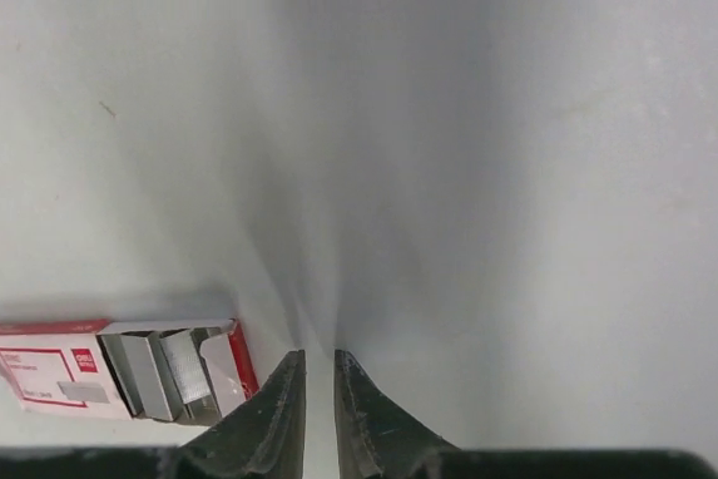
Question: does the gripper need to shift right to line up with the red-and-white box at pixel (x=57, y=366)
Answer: Nope.

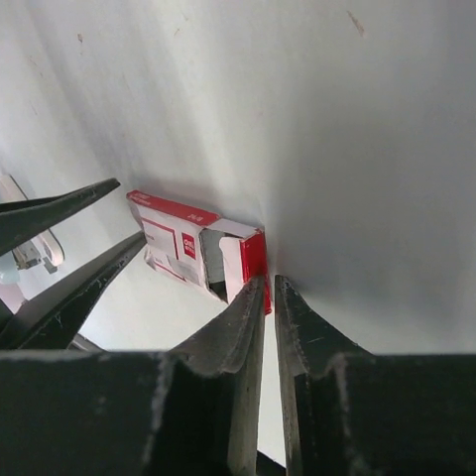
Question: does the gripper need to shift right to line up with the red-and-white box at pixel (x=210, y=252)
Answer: Nope.

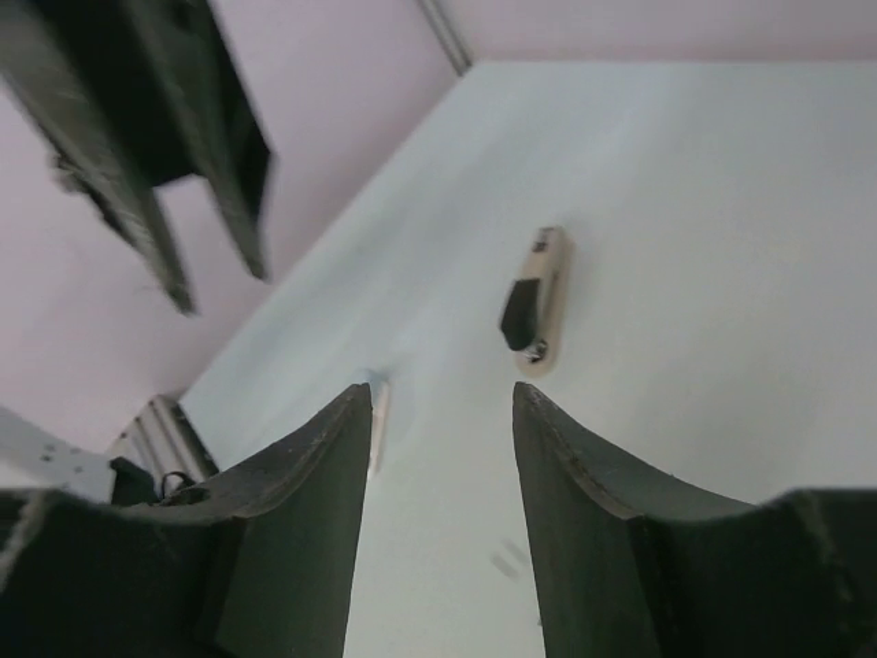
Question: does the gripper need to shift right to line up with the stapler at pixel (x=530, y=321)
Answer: Yep.

